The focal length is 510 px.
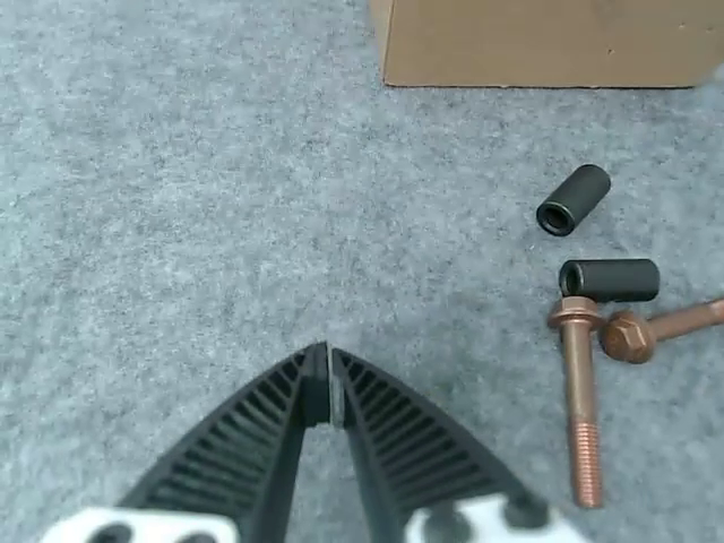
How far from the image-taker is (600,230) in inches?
9.28

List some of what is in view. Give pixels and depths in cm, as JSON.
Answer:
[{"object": "sleeves", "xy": [574, 200], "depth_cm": 22.2}]

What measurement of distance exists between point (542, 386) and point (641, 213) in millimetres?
107

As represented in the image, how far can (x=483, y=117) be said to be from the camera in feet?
0.886

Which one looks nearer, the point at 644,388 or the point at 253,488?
the point at 253,488

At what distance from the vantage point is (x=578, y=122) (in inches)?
10.75

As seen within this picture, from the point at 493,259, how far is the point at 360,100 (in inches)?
4.47

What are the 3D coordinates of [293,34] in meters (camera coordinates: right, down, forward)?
(-0.039, -0.136, 0.295)

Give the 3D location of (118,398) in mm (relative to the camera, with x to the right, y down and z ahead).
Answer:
(-85, 45, 180)

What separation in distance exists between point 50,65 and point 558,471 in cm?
30.3

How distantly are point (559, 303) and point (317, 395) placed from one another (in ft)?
0.415

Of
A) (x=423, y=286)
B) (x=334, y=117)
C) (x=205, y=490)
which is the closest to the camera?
(x=205, y=490)

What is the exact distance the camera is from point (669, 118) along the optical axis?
11.04 inches

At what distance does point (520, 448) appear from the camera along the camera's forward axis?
18.2 centimetres

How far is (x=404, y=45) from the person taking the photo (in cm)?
25.6

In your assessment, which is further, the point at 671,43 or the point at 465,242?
the point at 671,43

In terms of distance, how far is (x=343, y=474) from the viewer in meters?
0.173

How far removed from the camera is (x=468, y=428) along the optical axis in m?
0.184
